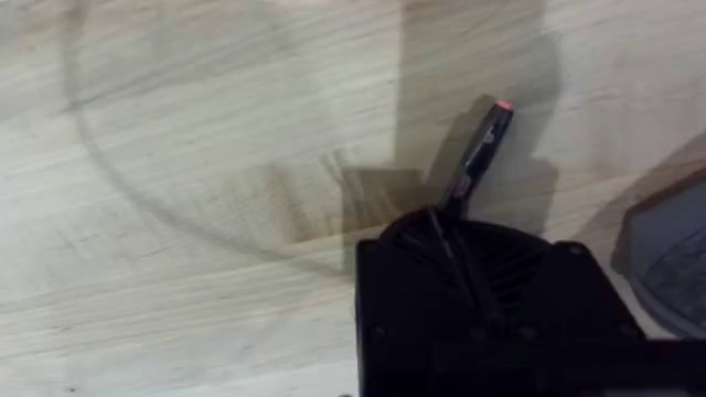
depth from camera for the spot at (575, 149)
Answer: About 19.8 cm
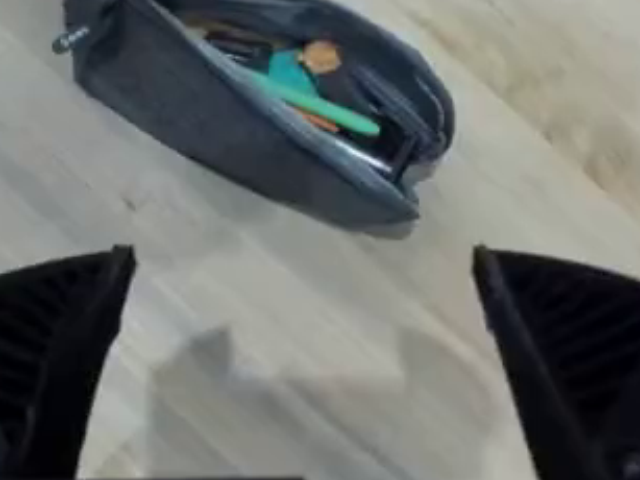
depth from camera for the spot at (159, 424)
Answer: About 45.3 cm
